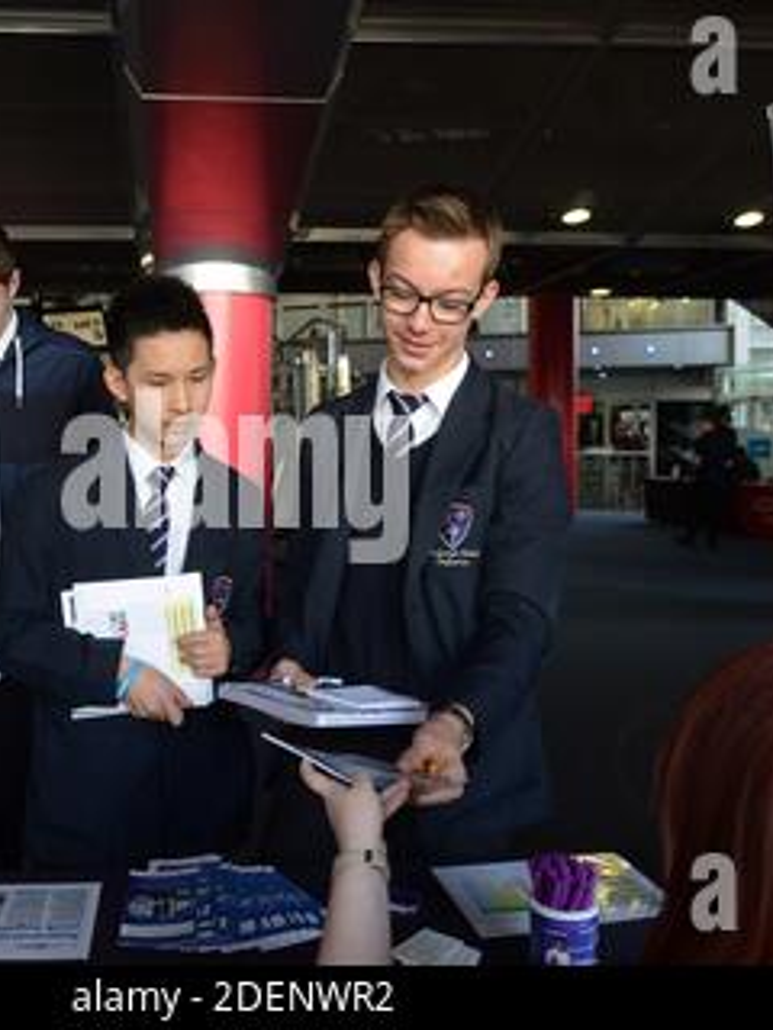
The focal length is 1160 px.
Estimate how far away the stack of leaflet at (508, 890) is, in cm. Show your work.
Edges: (453, 903), (658, 886)
Physical span parallel to the image plane ≈ 29.5 cm
Apparent span = √((658 - 453)² + (903 - 886)²) = 206 px
Distance from the camera = focal length · physical span / apparent span = 1160 · 29.5 / 206 = 166.1 cm
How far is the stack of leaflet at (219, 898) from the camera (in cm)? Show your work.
Edges: (121, 908), (323, 908)
Physical span parallel to the image plane ≈ 27.4 cm
Apparent span = 323 - 121 = 202 px
Distance from the camera = focal length · physical span / apparent span = 1160 · 27.4 / 202 = 157.3 cm
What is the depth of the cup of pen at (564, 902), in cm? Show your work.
Edges: (564, 853), (566, 965)
Physical span parallel to the image plane ≈ 12.6 cm
Apparent span = √((566 - 564)² + (965 - 853)²) = 112 px
Distance from the camera = focal length · physical span / apparent span = 1160 · 12.6 / 112 = 130.5 cm
